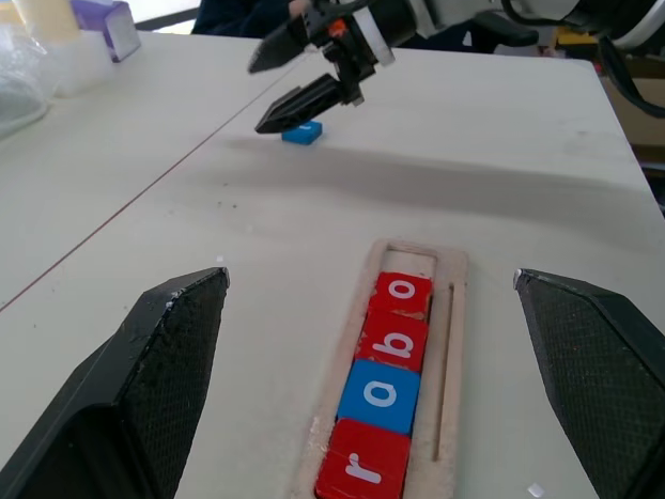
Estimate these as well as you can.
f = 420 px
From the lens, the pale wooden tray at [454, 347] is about 20.6 cm away.
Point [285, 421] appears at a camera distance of 17.7 cm.
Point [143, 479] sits 6.3 cm from the camera.
